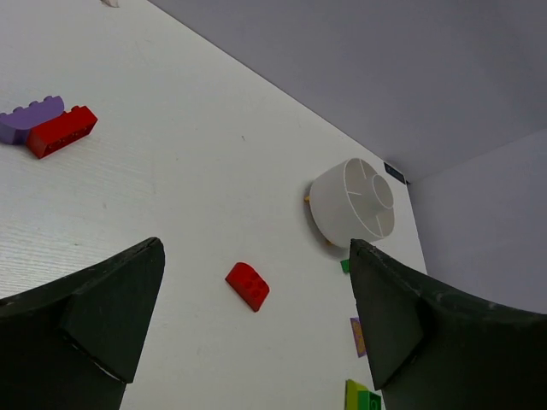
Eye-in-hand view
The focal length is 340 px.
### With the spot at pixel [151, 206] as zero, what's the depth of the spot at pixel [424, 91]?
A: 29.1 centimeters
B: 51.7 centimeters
A: 29.1 centimeters

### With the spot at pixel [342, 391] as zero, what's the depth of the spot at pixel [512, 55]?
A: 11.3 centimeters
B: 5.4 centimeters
A: 11.3 centimeters

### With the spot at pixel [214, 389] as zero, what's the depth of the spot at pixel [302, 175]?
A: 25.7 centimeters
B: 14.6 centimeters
A: 25.7 centimeters

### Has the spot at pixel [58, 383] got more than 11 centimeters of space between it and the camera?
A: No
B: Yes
A: No

